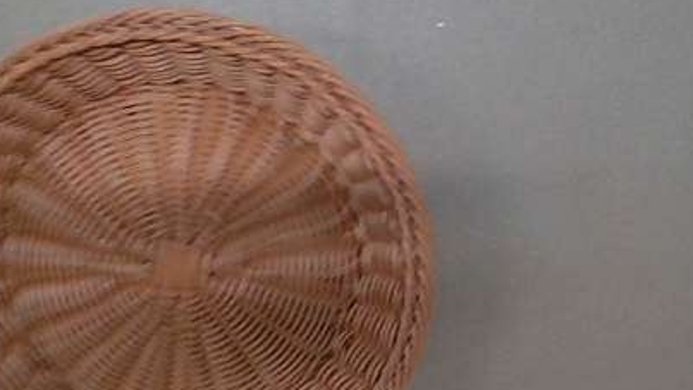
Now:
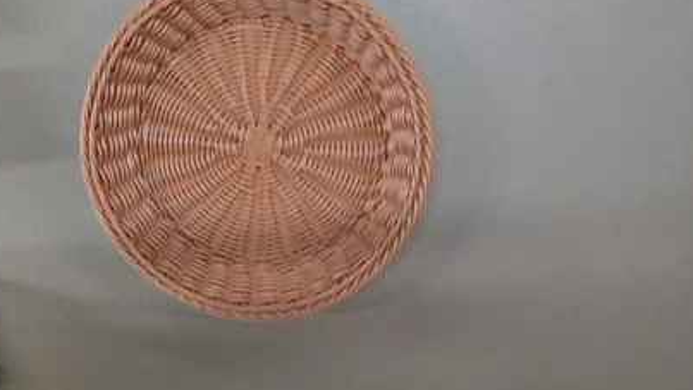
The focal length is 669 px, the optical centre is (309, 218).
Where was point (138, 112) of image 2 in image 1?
out of view
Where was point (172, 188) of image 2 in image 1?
[57, 326]
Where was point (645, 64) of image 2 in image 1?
out of view
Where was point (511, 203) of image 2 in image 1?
[530, 327]
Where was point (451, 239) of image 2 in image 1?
[450, 378]
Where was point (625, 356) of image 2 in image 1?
out of view
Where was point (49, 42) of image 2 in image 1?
out of view
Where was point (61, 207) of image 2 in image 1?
out of view
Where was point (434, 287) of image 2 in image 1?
out of view
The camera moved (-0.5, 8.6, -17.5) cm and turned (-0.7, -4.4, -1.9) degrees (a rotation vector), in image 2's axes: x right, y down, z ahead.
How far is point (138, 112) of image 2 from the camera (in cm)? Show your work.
Same point in image 1: out of view, so can't triangulate
Depth ≈ 58.5 cm
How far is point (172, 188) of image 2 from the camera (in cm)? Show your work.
Same point in image 1: (57, 326)
Lens distortion: small
Without the rotation = (57, 326) rotated by (0.7, 4.4, 1.9) degrees = (111, 308)
Parallax in y = 308 - 188 = 120 px
Pixels from centre = 308 - 218 = 90 px
Depth = (focal length · move down - pixels from centre · move ahead) / parallax = (669 · 8.6 - 90 · (-17.5)) / 120 = (5753.4 - (-1575)) / 120 = 7328.4 / 120 = 61.1 cm
